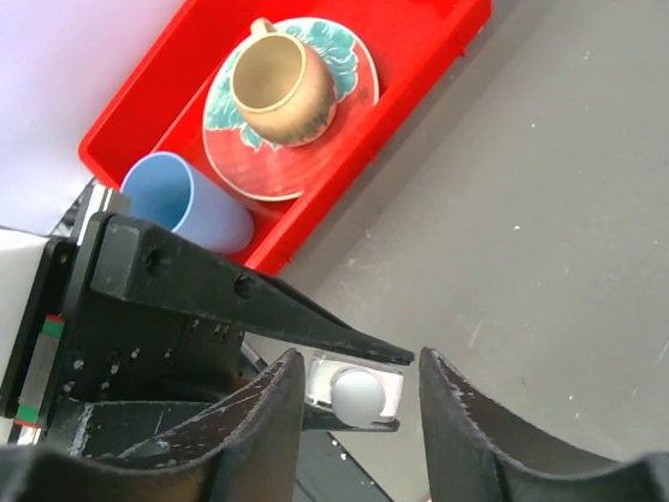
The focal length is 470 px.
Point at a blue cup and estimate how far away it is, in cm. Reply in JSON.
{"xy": [170, 193], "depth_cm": 48.1}
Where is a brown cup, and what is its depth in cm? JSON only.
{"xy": [282, 83], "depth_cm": 49.2}
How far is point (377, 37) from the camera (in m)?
0.538
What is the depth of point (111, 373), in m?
0.140
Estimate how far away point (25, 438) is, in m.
0.127
